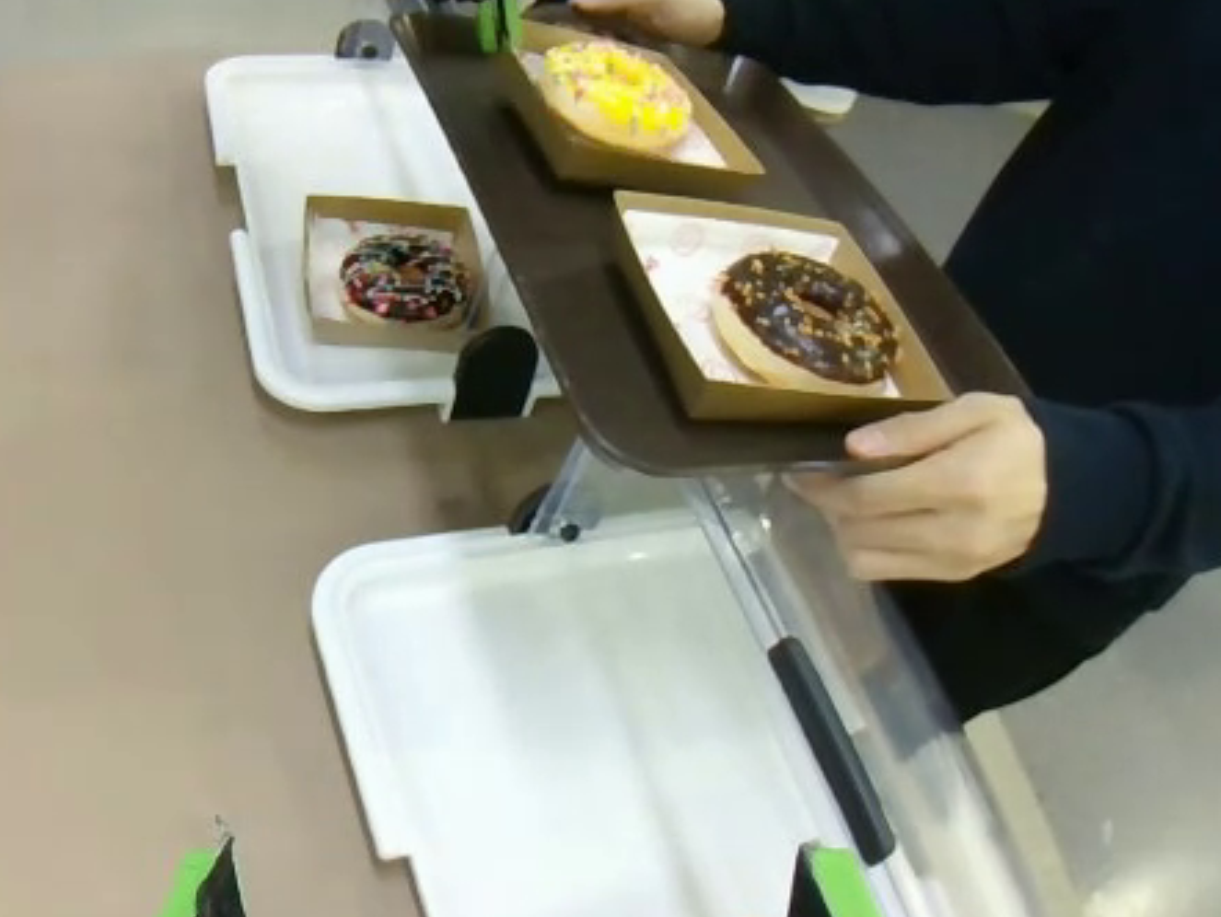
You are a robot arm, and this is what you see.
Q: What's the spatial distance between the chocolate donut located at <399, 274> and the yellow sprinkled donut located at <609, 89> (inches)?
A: 8.9 inches
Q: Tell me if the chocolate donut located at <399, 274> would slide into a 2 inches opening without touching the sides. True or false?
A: False
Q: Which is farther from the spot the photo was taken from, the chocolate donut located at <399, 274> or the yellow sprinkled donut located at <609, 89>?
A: The chocolate donut
